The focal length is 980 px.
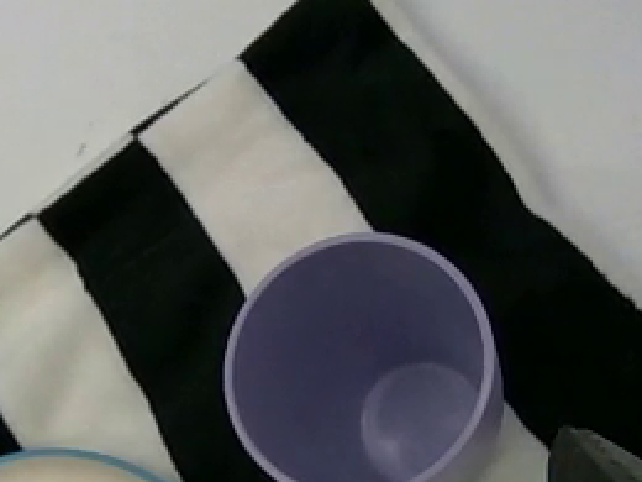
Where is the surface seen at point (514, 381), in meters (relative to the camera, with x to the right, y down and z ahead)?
(0.070, 0.051, 0.351)

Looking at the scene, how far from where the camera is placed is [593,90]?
1.303 ft

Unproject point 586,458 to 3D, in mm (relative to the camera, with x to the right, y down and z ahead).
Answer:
(36, 29, 130)

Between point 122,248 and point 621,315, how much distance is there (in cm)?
21.0

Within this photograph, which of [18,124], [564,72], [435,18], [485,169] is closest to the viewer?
[485,169]

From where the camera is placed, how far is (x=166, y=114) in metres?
0.433

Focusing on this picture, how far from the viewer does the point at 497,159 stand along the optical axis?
378 millimetres

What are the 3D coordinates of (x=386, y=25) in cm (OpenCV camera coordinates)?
(2.7, -8.7, 41.0)

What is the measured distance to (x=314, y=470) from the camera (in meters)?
0.300

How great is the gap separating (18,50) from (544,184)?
0.891 feet

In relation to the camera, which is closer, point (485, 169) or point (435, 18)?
point (485, 169)

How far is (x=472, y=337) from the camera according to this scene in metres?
0.301

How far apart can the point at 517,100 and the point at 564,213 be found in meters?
0.054

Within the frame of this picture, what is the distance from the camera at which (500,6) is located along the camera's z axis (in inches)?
16.67

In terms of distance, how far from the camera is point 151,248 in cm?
42.2

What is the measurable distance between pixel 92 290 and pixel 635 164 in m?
0.230

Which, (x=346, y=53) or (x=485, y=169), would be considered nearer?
(x=485, y=169)

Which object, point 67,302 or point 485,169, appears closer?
point 485,169

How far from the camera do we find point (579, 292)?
1.147 feet

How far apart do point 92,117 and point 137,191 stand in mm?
59

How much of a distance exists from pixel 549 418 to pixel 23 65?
0.311m

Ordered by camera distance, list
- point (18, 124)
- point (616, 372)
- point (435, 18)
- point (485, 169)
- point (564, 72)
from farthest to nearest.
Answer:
point (18, 124), point (435, 18), point (564, 72), point (485, 169), point (616, 372)

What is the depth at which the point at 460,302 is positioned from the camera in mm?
280
